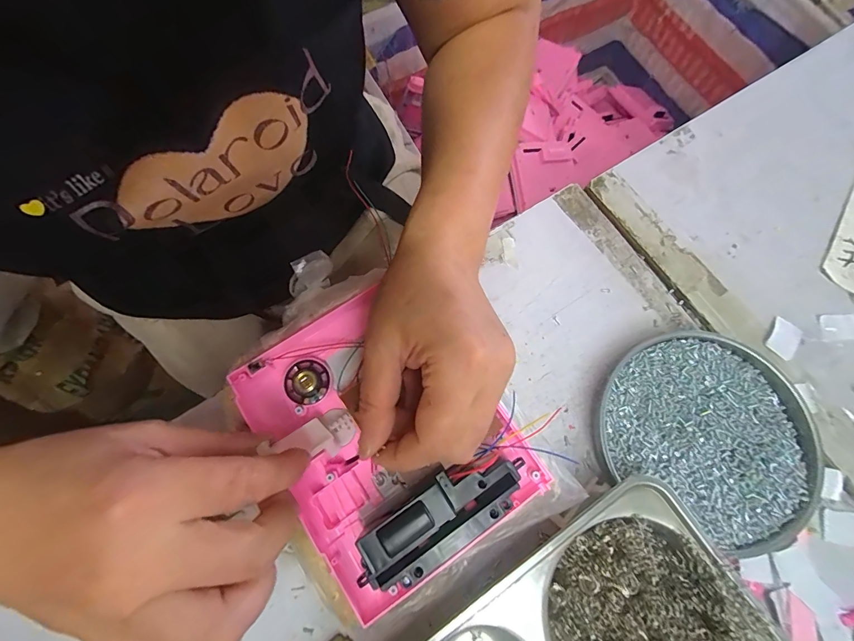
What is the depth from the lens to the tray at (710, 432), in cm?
26.8
